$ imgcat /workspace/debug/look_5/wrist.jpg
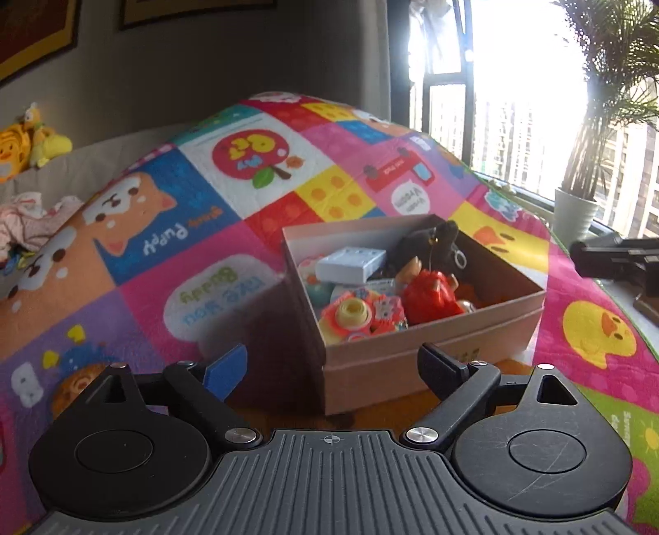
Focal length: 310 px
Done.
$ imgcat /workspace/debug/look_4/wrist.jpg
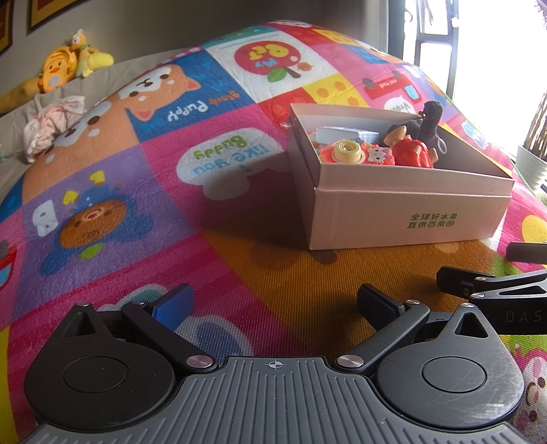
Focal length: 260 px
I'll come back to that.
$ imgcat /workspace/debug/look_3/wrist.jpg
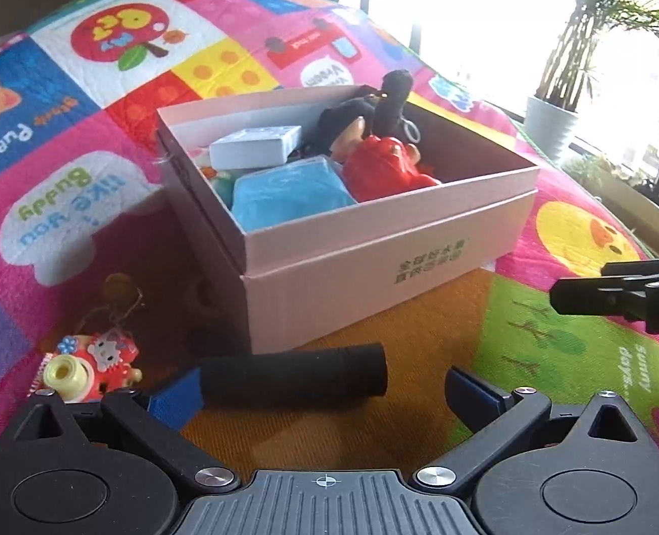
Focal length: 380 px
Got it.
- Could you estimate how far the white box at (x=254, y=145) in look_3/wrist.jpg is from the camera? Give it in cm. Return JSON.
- {"answer_cm": 22.1}
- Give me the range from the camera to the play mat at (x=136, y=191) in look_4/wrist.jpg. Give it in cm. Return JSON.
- {"answer_cm": 26.4}
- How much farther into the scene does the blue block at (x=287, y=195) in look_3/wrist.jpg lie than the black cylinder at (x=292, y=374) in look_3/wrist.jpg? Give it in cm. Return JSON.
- {"answer_cm": 3.0}
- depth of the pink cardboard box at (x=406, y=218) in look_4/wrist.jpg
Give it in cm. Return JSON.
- {"answer_cm": 16.8}
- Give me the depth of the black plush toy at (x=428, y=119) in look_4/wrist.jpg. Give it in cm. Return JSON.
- {"answer_cm": 19.4}
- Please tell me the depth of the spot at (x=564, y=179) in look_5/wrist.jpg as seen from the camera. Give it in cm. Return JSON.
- {"answer_cm": 144.1}
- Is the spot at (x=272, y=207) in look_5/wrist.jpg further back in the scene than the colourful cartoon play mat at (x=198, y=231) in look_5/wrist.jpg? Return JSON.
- {"answer": true}
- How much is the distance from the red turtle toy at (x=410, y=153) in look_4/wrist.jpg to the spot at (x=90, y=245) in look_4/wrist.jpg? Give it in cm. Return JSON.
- {"answer_cm": 29.5}
